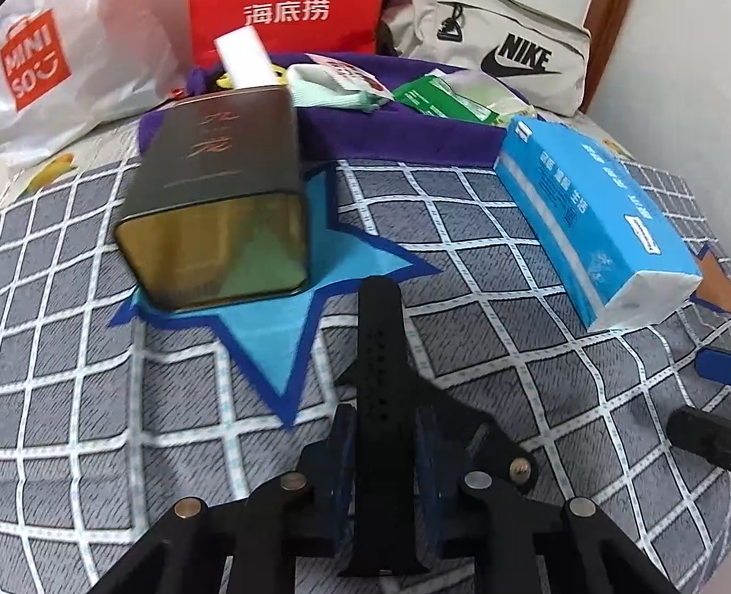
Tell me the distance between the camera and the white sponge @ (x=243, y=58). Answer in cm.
19.3 centimetres.
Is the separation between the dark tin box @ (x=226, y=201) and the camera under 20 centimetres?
Yes.
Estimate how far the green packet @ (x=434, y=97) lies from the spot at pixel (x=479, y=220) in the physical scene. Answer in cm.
17.0 centimetres.
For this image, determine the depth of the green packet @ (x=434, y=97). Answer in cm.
29.3 centimetres.
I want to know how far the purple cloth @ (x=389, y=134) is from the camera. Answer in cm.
22.1 centimetres.
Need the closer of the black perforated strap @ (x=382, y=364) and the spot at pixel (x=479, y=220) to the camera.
The black perforated strap @ (x=382, y=364).
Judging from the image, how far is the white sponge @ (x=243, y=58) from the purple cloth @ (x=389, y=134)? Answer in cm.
12.3 centimetres.
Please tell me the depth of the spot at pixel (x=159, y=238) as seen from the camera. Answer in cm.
11.4 centimetres.
